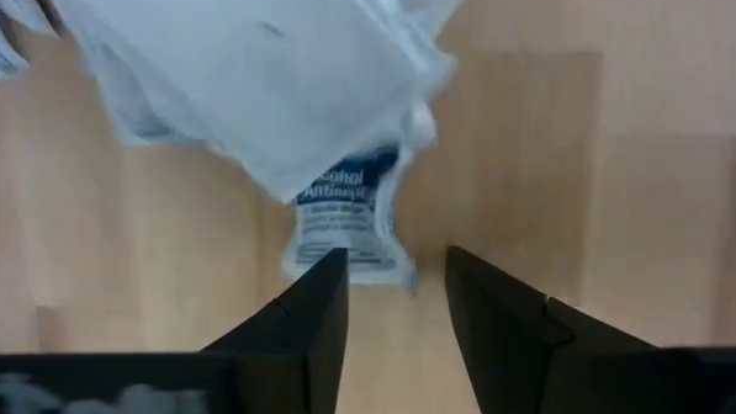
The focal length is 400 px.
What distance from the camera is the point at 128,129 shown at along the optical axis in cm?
10.3

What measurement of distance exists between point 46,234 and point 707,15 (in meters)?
0.200

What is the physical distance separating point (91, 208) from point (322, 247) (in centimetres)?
8.0

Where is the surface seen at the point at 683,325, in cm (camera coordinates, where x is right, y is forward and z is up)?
(8.3, 10.5, -3.1)

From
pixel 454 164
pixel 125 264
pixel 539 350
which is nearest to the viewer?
pixel 539 350

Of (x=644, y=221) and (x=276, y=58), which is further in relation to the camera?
(x=644, y=221)

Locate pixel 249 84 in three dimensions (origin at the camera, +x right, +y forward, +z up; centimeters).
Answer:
(-2.5, 8.4, 2.6)

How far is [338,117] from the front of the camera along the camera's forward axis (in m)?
0.089

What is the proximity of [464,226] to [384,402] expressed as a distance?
0.061m

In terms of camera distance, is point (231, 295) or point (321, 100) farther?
point (231, 295)

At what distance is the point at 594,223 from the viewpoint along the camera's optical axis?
0.341 feet

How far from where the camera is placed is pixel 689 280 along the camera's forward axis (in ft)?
0.336

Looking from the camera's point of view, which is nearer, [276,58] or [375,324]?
[276,58]

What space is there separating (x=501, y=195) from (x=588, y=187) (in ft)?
0.072

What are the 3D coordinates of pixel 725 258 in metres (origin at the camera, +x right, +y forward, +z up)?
(0.090, 0.100, -0.013)

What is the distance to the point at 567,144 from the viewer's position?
101mm

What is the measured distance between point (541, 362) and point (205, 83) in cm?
8.2

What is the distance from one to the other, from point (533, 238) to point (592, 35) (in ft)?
0.172

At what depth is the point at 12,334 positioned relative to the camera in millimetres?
146

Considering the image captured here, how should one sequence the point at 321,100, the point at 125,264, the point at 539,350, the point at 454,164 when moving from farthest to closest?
the point at 125,264 → the point at 454,164 → the point at 321,100 → the point at 539,350

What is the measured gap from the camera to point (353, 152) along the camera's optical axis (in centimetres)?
9.9

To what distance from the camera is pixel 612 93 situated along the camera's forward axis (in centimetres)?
9.7

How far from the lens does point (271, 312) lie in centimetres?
7.0
